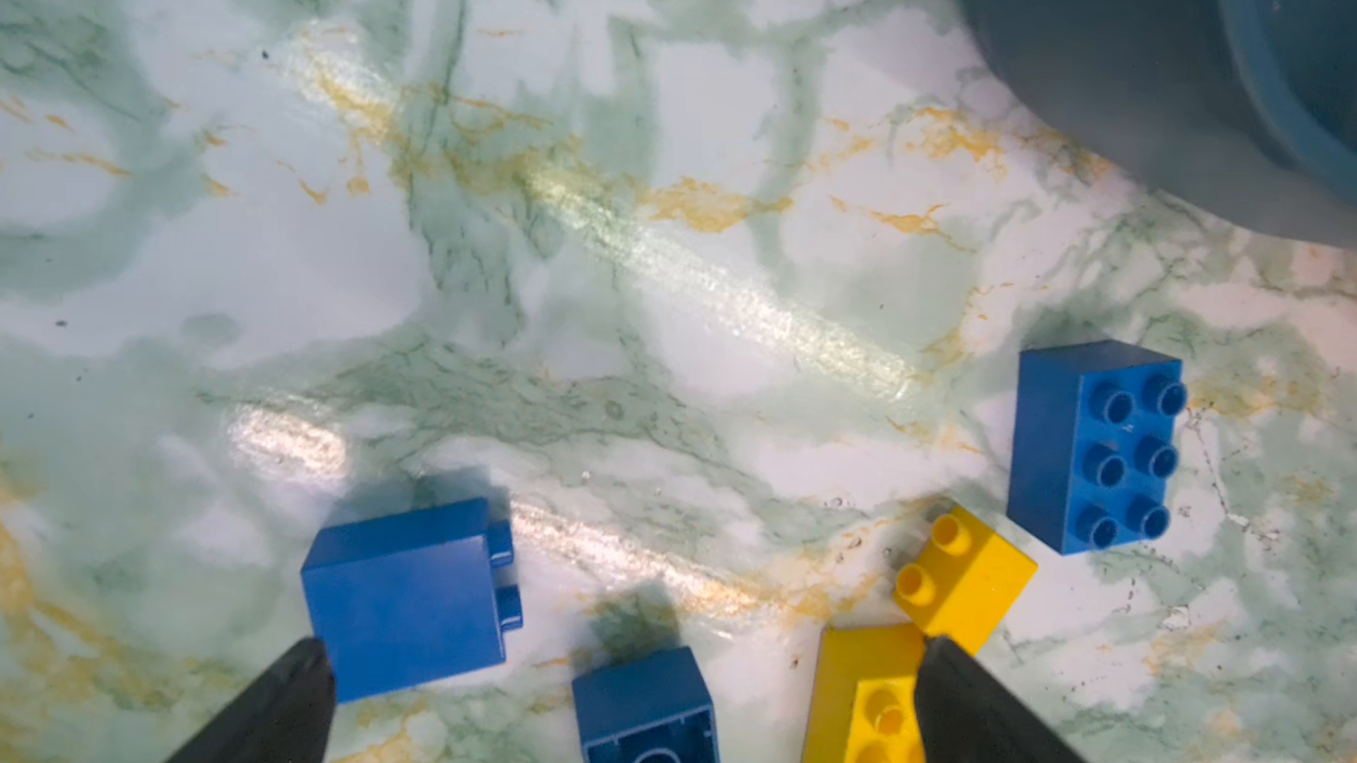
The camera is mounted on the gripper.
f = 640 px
Is the blue brick at pixel (413, 604) too wide to go between the gripper's fingers at their full opening of 1 inch? Return a boolean. Answer: True
Pretend the robot grabs the blue brick at pixel (413, 604) and brings it to the small yellow lego at pixel (970, 573). Does the gripper carry it left or right in the frame? Answer: Right
Which horizontal direction in the frame leads the blue brick at pixel (413, 604) to the blue lego at pixel (1103, 396)? Answer: Right
To drag the blue lego at pixel (1103, 396) across to the small yellow lego at pixel (970, 573), does it go up or down in the image? Answer: Down
If the blue lego at pixel (1103, 396) were slid to the blue brick at pixel (413, 604), which way would it move in the image, down or up? Answer: Down
